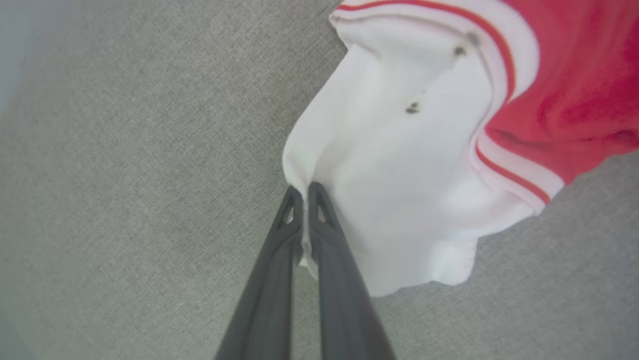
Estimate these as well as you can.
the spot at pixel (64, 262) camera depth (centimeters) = 17
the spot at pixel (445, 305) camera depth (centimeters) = 13
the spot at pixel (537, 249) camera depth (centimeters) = 12
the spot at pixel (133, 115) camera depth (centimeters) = 15
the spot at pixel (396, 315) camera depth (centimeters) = 14
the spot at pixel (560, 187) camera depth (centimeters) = 11
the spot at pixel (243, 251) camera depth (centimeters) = 15
